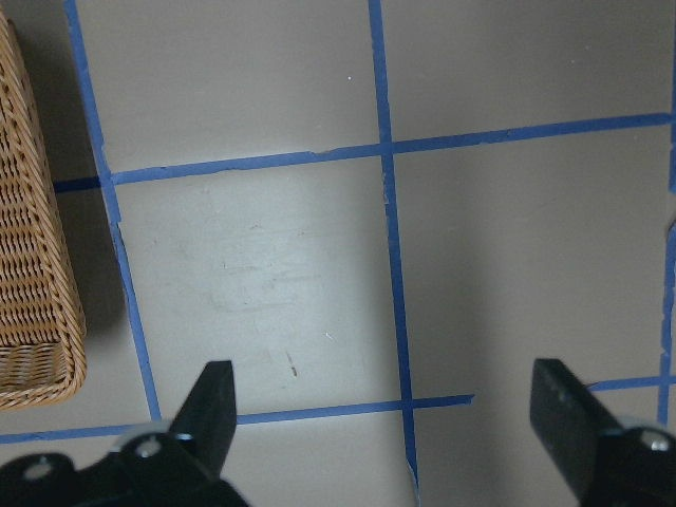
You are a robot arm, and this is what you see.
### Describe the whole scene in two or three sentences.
A robot's wrist camera looks down at a plain greyish surface divided into a grid by strips of blue tape. Part of a brown wicker basket is visible at the left edge. Two dark gripper fingers show in the lower corners, spread apart.

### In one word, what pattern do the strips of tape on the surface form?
Grid

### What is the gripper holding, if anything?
Nothing; it is empty

### How far is the basket at (33, 265) from where the fingertips are? Answer in cm. No need to be exact. Leave out the unit.
38

